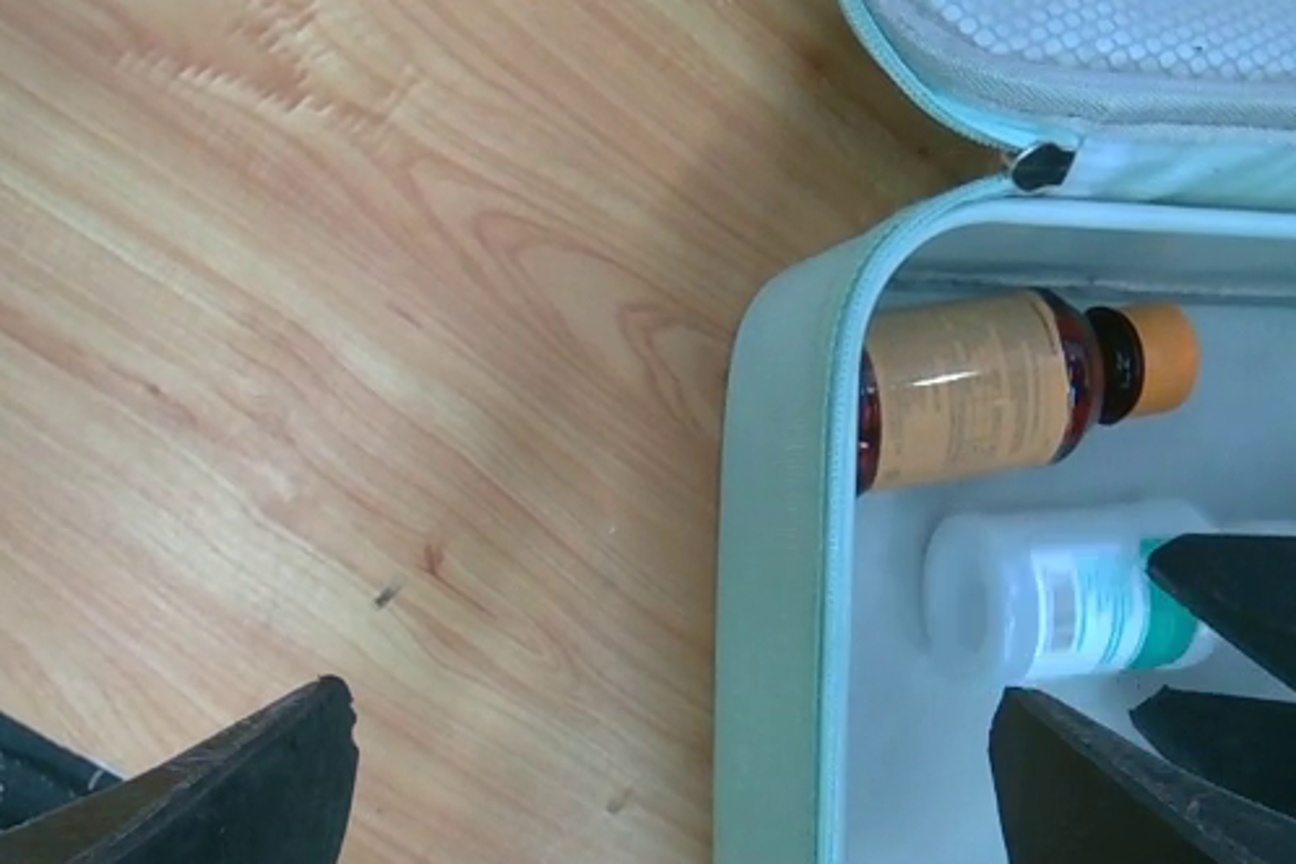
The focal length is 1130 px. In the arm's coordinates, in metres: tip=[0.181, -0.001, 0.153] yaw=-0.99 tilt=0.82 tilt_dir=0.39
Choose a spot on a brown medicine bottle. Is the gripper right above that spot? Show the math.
Brown medicine bottle: at (995, 373)
Going straight down, the gripper lands at: (557, 593)
Gap right in the image ≈ 0.093 m
Gap up in the image ≈ 0.055 m
Image right, in the arm's axes = (cos(yaw), sin(yaw)) = (cos(-0.99), sin(-0.99)) = (0.549, -0.836)
Image up, in the arm's axes = (-sin(yaw), cos(yaw)) = (0.836, 0.549)
Move = gap right × image right + gap up × image up = 0.093 × (0.549, -0.836) + 0.055 × (0.836, 0.549) = (0.097, -0.048) m
New position = tip + move = (0.181, -0.001) + (0.097, -0.048) = (0.278, -0.049) m
Length of the move = √(0.097² + (-0.048)²) = 0.108 m
Lined up (within 0.02 m)? 0.108 ≥ 0.02, so no
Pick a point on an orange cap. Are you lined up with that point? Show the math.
Orange cap: at (1161, 324)
Going straight down, the gripper lands at: (557, 593)
Gap right in the image ≈ 0.147 m
Gap up in the image ≈ 0.071 m
Image right, in the arm's axes = (cos(yaw), sin(yaw)) = (cos(-0.99), sin(-0.99)) = (0.549, -0.836)
Image up, in the arm's axes = (-sin(yaw), cos(yaw)) = (0.836, 0.549)
Move = gap right × image right + gap up × image up = 0.147 × (0.549, -0.836) + 0.071 × (0.836, 0.549) = (0.140, -0.084) m
New position = tip + move = (0.181, -0.001) + (0.140, -0.084) = (0.321, -0.085) m
Length of the move = √(0.140² + (-0.084)²) = 0.163 m
Lined up (within 0.02 m)? 0.163 ≥ 0.02, so no
